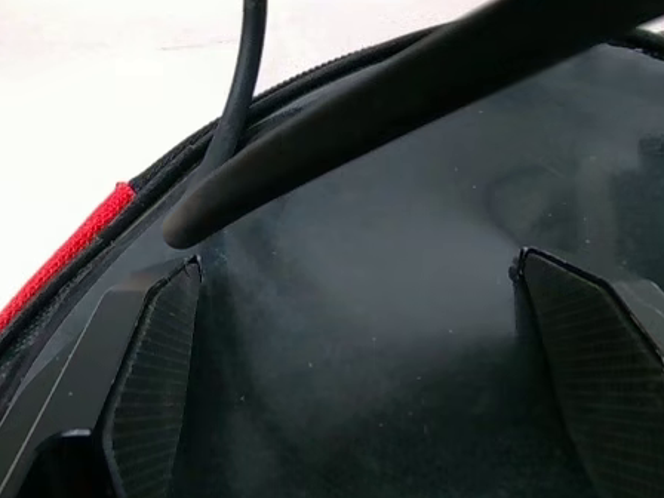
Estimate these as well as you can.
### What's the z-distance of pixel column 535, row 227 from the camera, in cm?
11.4 centimetres

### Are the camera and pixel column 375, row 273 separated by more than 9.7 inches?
no

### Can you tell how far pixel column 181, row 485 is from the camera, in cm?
8.8 centimetres

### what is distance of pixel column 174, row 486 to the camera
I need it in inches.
3.4 inches

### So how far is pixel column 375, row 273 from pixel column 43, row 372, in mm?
59 millimetres

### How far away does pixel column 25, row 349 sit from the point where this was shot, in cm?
9.5 centimetres

